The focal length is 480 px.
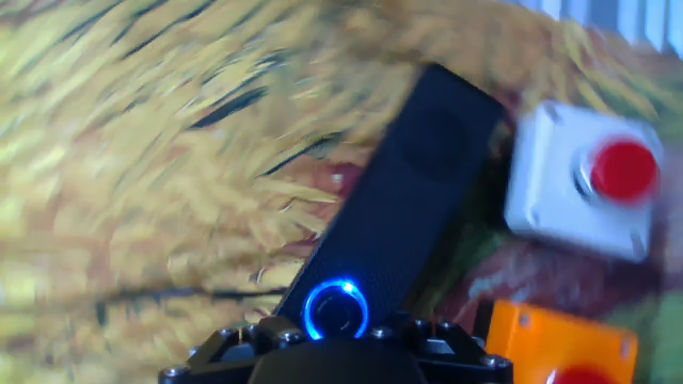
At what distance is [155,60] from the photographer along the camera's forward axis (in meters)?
0.340

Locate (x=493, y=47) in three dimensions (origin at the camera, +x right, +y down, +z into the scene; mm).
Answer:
(109, -103, 354)

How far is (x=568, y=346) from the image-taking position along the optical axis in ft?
0.871

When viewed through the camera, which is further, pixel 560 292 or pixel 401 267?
pixel 560 292

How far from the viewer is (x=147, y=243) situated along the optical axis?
0.321 metres

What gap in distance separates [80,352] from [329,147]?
20.8 centimetres

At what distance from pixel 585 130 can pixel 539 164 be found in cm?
3.3

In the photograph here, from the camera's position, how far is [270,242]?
0.324 metres

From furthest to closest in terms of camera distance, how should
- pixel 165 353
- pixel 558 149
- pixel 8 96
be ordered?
pixel 8 96
pixel 165 353
pixel 558 149

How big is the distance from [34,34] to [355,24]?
226 millimetres

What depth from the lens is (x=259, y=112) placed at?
0.338m

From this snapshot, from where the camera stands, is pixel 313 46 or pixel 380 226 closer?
pixel 380 226

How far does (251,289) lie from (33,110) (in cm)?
19.3

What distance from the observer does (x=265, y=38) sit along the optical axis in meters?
0.346

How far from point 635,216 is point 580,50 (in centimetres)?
14.5

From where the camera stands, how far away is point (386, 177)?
281mm

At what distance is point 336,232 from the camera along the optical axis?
27.5 centimetres

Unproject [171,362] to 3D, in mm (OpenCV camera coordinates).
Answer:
(-111, 112, 310)

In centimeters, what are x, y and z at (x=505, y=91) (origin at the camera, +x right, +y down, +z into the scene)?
(11.6, -7.0, 35.0)

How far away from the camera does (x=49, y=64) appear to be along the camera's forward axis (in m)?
0.336

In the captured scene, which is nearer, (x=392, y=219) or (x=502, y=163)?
(x=392, y=219)

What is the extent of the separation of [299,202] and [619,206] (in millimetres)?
194

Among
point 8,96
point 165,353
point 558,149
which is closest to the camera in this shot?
point 558,149
